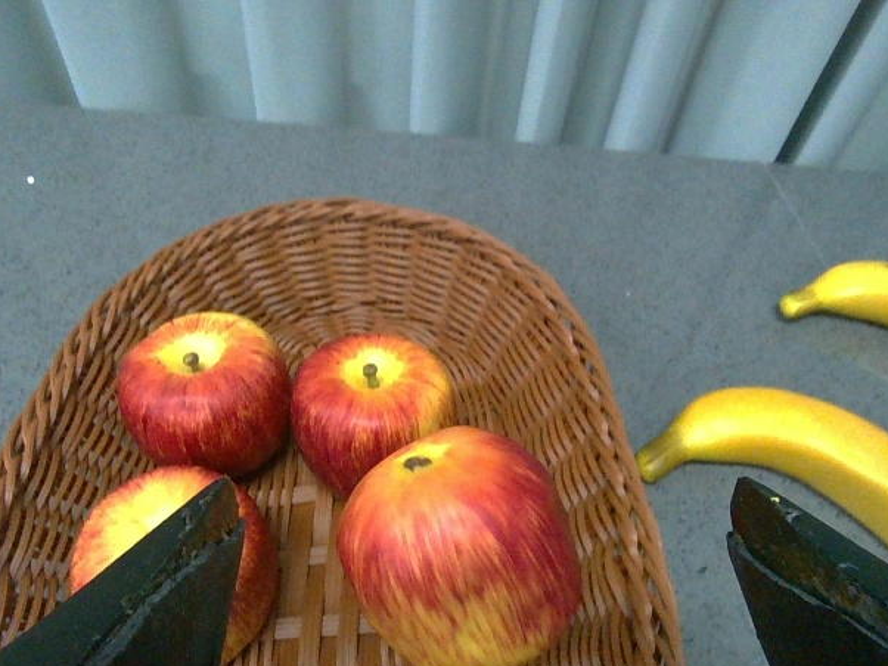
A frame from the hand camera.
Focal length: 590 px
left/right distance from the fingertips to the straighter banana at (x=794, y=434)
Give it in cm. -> From here, 17.6 centimeters right.
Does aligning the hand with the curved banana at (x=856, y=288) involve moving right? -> Yes
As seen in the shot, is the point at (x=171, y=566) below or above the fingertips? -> The point at (x=171, y=566) appears below the fingertips in the shot.
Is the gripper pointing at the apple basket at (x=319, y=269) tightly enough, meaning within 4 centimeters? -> No
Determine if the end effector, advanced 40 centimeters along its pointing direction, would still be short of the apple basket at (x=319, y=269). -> No
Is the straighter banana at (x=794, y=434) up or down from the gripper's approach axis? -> For pointing at the straighter banana at (x=794, y=434), the required vertical shift in the gripper's frame is down.
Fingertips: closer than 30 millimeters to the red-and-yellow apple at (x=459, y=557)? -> No
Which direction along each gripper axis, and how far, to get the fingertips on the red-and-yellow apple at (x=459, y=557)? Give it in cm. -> Move 0.1 centimeters right, 5.0 centimeters down and 2.9 centimeters forward.
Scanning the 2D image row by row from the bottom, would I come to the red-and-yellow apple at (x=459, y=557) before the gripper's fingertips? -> Yes.
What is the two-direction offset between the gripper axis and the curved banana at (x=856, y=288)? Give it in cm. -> Aligning the claw with the curved banana at (x=856, y=288) in the end effector's frame takes 27.4 centimeters right and 7.8 centimeters down.
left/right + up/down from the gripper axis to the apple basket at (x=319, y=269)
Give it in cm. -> To center the apple basket at (x=319, y=269) on the tool axis, the gripper moves 6.8 centimeters left and 5.4 centimeters down.
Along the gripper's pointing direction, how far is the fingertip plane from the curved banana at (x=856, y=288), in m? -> Something like 0.275 meters.
